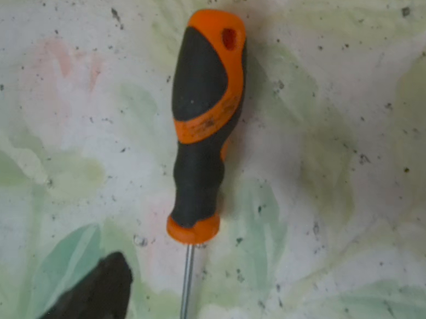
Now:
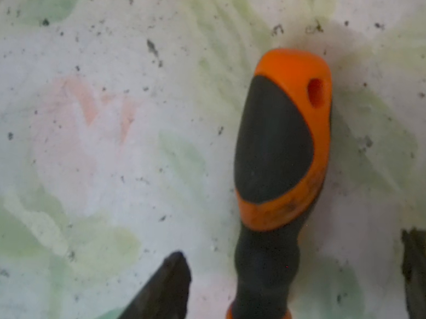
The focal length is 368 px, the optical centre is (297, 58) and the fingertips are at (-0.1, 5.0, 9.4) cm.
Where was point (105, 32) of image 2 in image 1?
[78, 3]
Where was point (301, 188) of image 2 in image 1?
[218, 108]
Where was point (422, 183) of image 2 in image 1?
[321, 116]
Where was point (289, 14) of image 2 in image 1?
out of view
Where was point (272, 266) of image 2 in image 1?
[200, 170]
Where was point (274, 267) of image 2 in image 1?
[201, 171]
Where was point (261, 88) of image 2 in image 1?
[190, 36]
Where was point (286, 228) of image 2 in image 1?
[209, 140]
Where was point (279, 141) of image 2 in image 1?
[201, 74]
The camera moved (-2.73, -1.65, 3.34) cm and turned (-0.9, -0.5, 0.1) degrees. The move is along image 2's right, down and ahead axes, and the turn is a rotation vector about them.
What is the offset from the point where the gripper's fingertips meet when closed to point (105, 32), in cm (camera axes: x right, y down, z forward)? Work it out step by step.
Match in image 1: (78, 3)
Lens distortion: small
Corrected for the turn = (78, 3) rotated by (0.9, 0.5, -0.1) degrees = (82, -2)
Shift in y = -2 − 32 = -34 px
Pixels from centre = -2 − 58 = -60 px
Depth = (focal length × move down − pixels from centre × move ahead) ÷ shift = (368 × (-1.65) − (-60) × 3.34) ÷ (-34) = (-607.2 − (-200.4)) ÷ (-34) = -406.8 ÷ (-34) = 12.0 cm
Right of the camera = (x − centre x) × depth ÷ focal length = (105 − 297) × 12.0 ÷ 368 = -6.3 cm
Down from the camera = (y − centre y) × depth ÷ focal length = (32 − 58) × 12.0 ÷ 368 = -0.8 cm
From the fingertips = (right, down, depth) − fingertips = (-6.3, -0.8, 12.0) − (-0.1, 5.0, 9.4) = (-6.2, -5.8, 2.6) cm
Between the fingers? no
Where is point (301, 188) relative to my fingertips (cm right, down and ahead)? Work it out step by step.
Match in image 1: (218, 108)
Lens distortion: small
Corrected for the turn = (218, 108) rotated by (0.9, 0.5, -0.1) degrees = (222, 102)
Shift in y = 102 − 188 = -86 px
Pixels from centre = 102 − 58 = 44 px
Depth = (focal length × move down − pixels from centre × move ahead) ÷ shift = (368 × (-1.65) − 44 × 3.34) ÷ (-86) = (-607.2 − 146.96) ÷ (-86) = -754.16 ÷ (-86) = 8.8 cm
Right of the camera ≈ 0.1 cm
Down from the camera ≈ 2.9 cm
From the fingertips = (right, down, depth) − fingertips = (0.1, 2.9, 8.8) − (-0.1, 5.0, 9.4) = (0.2, -2.1, -0.6) cm
Between the fingers? no
